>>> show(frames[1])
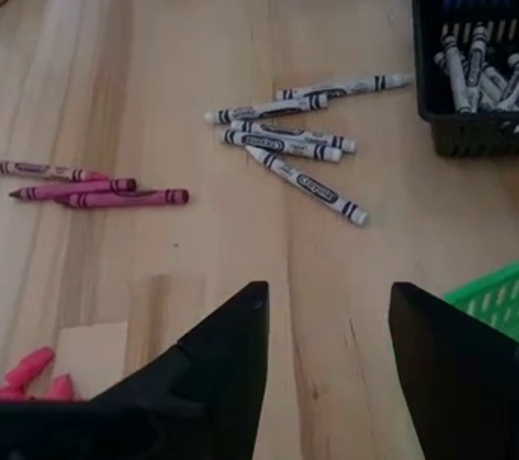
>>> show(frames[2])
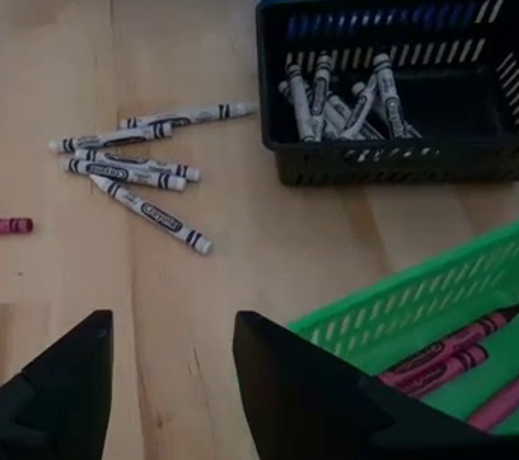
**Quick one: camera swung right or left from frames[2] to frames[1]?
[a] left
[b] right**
a

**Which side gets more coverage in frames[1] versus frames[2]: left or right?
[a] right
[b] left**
b

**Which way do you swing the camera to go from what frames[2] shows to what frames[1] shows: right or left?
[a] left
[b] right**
a

